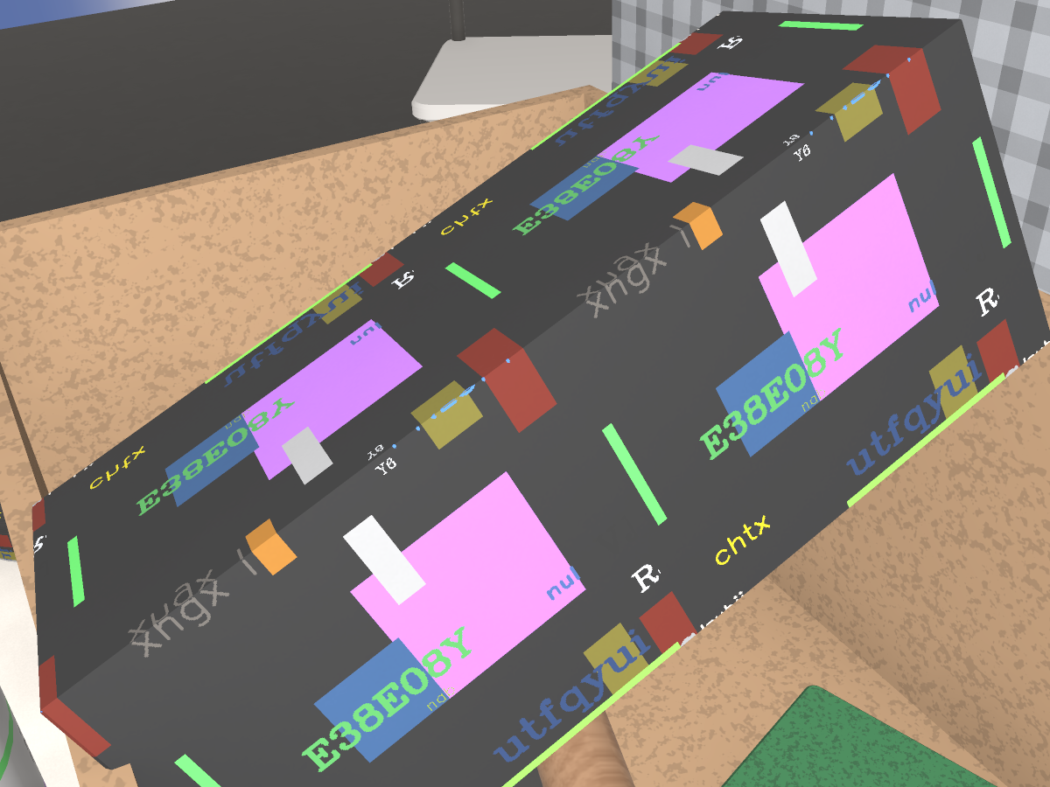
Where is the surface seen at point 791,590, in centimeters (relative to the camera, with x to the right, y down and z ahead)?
(10.7, 7.9, 42.9)

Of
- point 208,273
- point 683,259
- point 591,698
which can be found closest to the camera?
point 683,259

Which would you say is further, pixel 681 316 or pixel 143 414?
pixel 143 414

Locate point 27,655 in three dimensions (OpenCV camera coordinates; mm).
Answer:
(-198, 104, 426)

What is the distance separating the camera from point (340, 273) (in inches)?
16.84

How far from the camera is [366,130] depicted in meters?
3.06

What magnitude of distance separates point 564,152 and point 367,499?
0.10 metres

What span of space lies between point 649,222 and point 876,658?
26.2cm

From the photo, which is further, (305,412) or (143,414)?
(143,414)

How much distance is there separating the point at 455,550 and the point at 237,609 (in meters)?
0.04

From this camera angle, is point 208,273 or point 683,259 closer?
point 683,259

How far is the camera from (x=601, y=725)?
30.8cm

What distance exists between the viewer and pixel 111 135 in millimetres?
3108

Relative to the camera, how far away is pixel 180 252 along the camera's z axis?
39.0 centimetres

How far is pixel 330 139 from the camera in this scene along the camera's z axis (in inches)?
118.49

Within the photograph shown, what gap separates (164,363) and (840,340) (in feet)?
0.92

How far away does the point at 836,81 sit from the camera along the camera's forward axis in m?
0.20

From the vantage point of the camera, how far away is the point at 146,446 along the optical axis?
0.741 feet

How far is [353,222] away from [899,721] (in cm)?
27.4

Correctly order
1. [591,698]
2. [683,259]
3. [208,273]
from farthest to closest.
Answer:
1. [208,273]
2. [591,698]
3. [683,259]

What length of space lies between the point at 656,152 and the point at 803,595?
0.26 m

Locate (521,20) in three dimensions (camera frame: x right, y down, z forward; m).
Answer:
(-0.011, -1.384, 3.973)

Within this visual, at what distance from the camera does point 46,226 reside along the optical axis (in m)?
0.36
